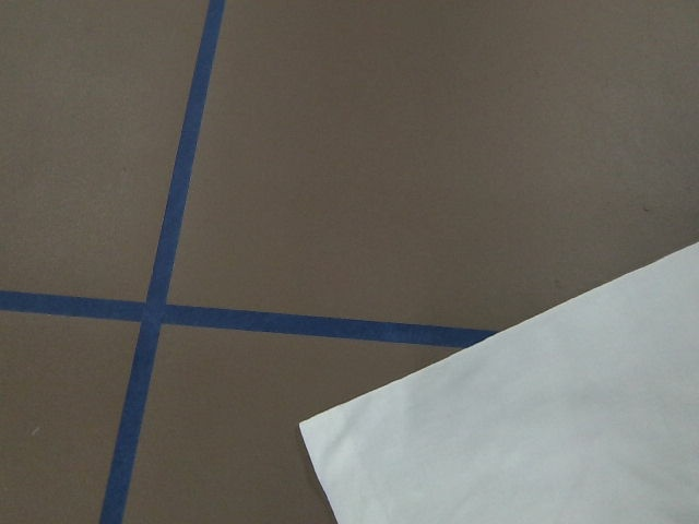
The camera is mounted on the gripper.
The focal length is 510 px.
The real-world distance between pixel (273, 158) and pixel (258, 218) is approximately 4 cm.
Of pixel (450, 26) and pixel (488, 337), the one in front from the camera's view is pixel (488, 337).
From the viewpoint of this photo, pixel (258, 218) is 27 cm away.
